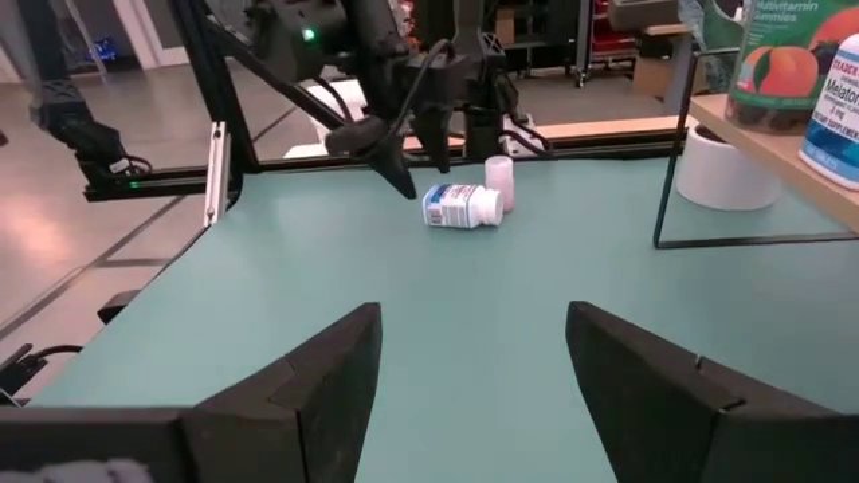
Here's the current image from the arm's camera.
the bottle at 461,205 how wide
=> 47 millimeters
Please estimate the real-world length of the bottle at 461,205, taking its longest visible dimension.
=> 87 millimeters
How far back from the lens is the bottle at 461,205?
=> 473 millimeters
